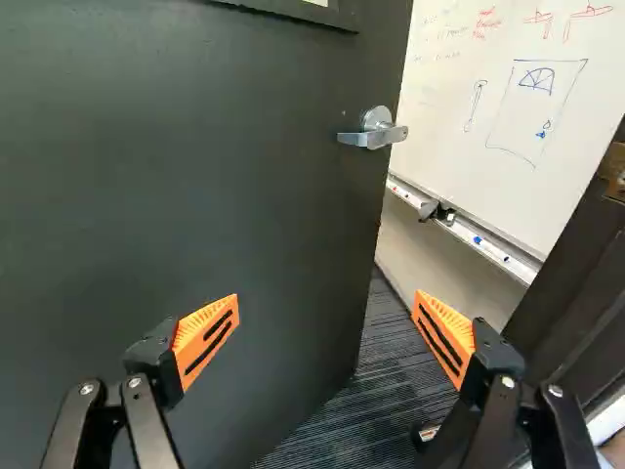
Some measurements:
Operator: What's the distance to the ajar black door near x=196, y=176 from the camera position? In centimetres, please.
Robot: ~31.2 centimetres
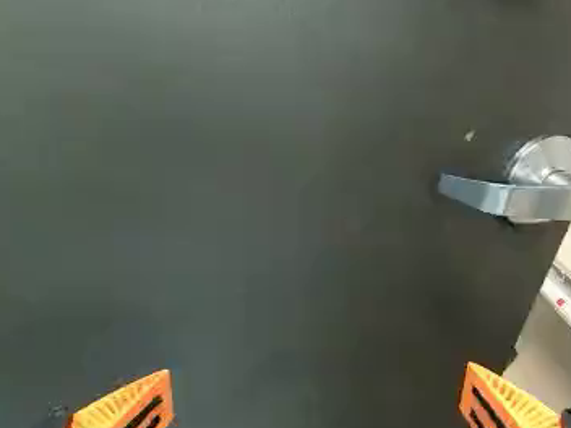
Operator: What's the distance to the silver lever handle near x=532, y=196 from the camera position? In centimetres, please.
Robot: ~28.9 centimetres
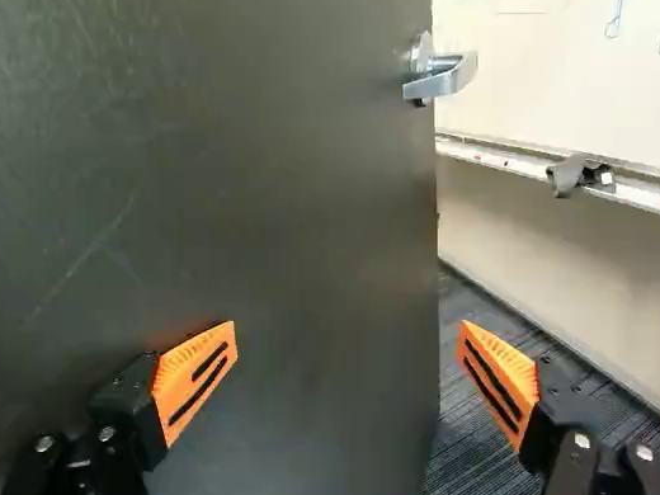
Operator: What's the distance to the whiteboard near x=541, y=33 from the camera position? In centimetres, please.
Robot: ~73.9 centimetres
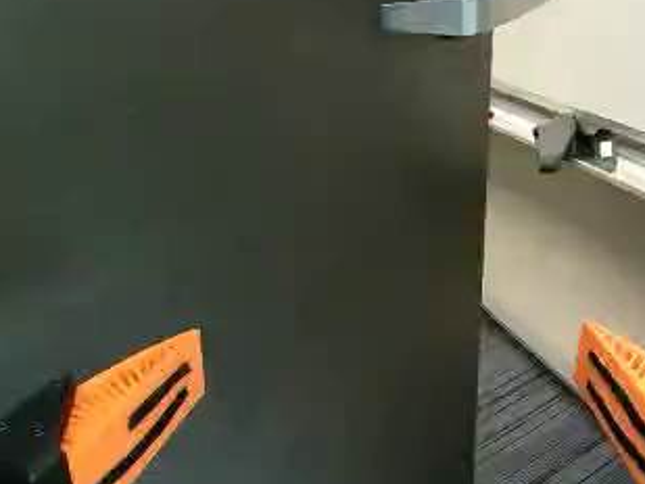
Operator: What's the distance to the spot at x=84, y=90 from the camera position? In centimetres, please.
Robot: ~18.8 centimetres
